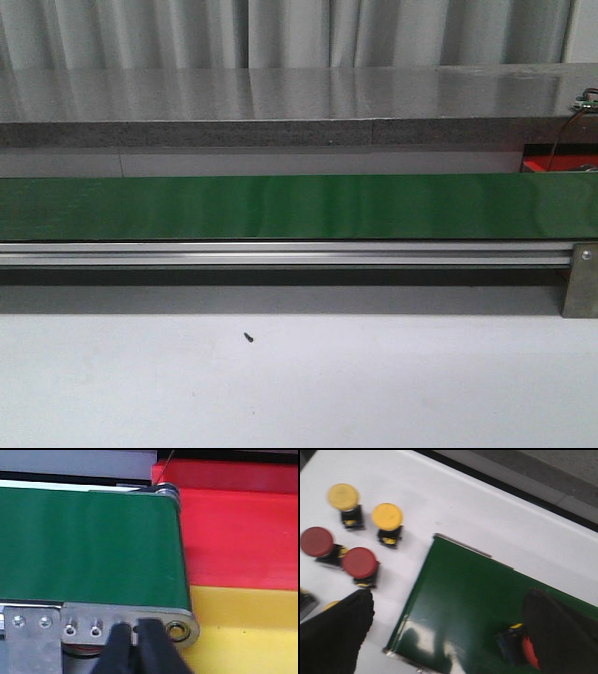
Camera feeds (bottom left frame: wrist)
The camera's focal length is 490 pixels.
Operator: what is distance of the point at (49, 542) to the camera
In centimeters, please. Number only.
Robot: 34.2
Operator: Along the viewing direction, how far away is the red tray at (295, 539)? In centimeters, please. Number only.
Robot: 50.3
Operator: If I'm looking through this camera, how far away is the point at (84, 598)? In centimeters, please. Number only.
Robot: 29.3
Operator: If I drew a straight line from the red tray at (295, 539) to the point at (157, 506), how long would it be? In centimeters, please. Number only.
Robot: 17.8
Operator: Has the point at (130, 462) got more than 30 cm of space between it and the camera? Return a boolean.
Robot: True
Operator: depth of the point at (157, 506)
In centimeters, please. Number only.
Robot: 39.6
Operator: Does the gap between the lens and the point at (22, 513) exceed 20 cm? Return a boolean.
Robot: True
